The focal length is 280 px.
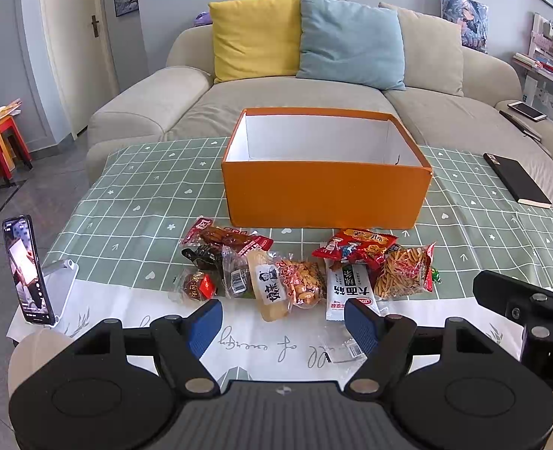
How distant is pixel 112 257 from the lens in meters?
0.399

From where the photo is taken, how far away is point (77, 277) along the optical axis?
369mm

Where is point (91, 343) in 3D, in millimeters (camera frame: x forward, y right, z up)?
(72, -61, -38)

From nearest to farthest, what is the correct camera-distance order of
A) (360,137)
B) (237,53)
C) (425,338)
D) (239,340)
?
(425,338) → (239,340) → (360,137) → (237,53)

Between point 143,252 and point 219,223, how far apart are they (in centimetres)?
13.2

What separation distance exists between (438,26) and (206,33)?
3.624 ft

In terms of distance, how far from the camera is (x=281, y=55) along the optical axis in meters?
1.035

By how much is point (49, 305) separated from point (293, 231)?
0.390 metres

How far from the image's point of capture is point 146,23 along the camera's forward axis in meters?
1.188

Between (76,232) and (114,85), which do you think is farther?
(114,85)

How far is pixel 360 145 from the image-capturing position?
0.553m

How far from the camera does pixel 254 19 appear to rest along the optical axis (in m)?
0.953

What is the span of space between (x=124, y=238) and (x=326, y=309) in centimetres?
34.9

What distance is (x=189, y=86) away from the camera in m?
0.992

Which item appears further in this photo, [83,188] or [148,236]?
[83,188]

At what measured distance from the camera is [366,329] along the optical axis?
105 millimetres

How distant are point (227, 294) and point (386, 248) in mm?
209

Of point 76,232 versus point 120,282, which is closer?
point 120,282

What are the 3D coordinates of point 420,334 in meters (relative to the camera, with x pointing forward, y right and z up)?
(0.083, 0.050, -0.038)

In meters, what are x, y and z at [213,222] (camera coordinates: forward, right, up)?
(0.450, -0.102, 0.005)

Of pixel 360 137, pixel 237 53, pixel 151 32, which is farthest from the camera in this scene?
pixel 151 32

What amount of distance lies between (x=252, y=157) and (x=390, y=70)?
2.552 ft

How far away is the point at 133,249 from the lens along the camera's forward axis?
1.350 feet
